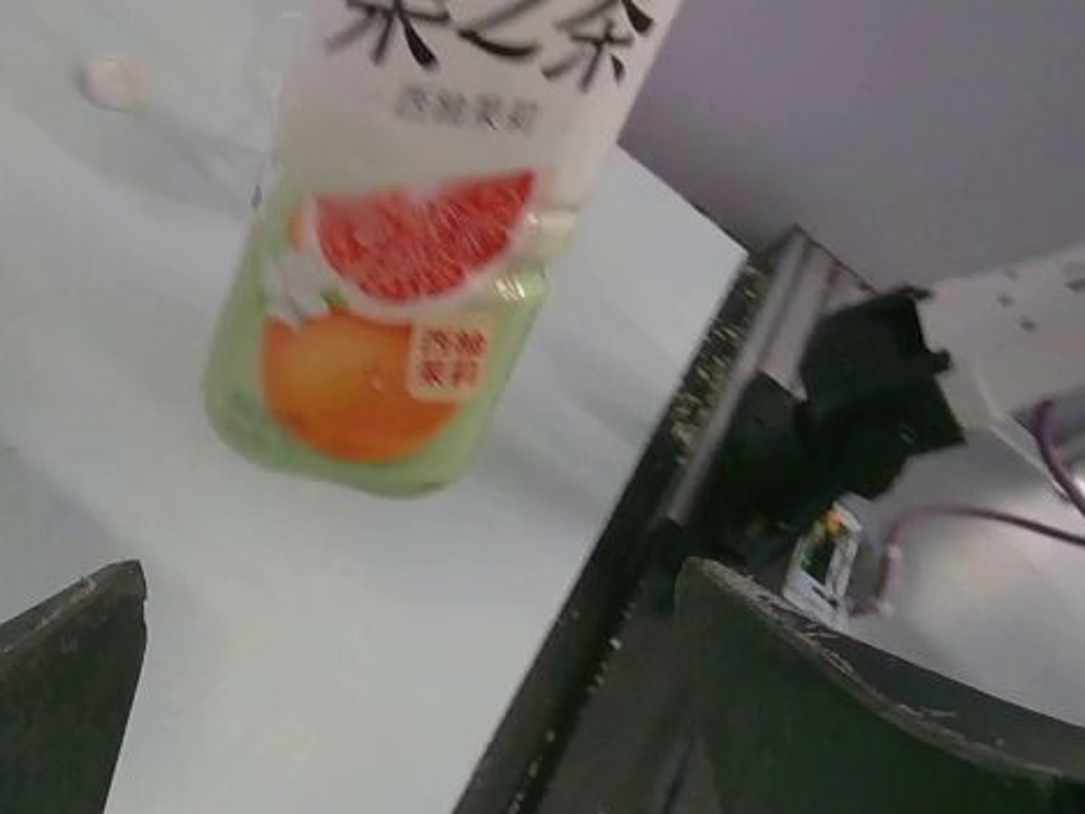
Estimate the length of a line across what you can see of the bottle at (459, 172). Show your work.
True span ≈ 7.2 cm
Edges: (281, 97), (573, 221)
Span in pixels = √((573 - 281)² + (221 - 97)²) = 317 px
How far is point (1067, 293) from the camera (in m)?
0.416
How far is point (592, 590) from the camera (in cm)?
49.2
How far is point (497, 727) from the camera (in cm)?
42.4
